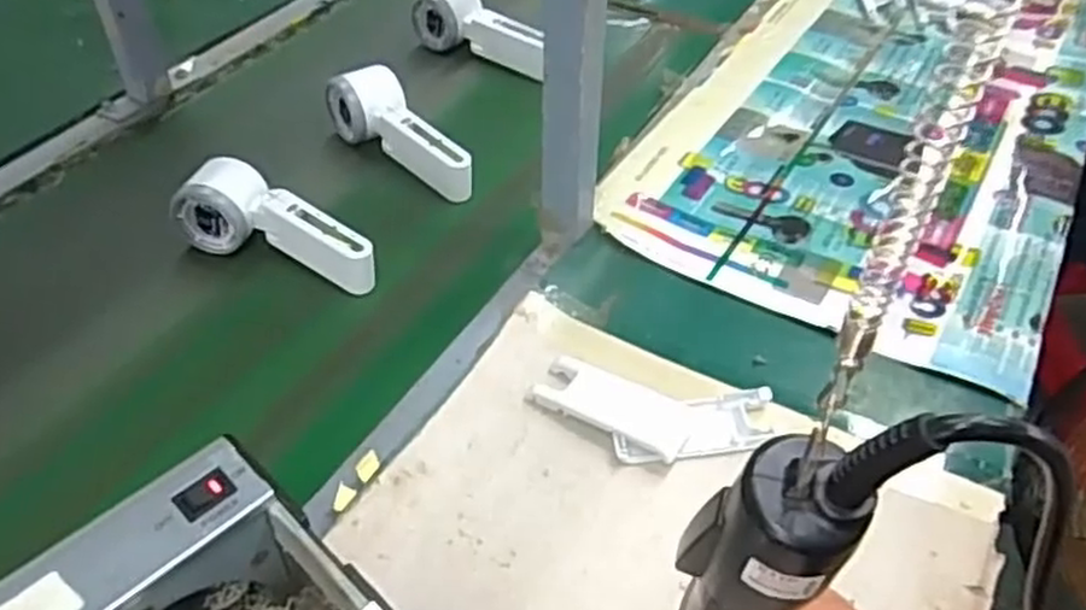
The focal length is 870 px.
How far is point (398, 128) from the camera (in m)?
0.727
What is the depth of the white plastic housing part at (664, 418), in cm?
55.0
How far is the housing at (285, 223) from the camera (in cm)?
66.7
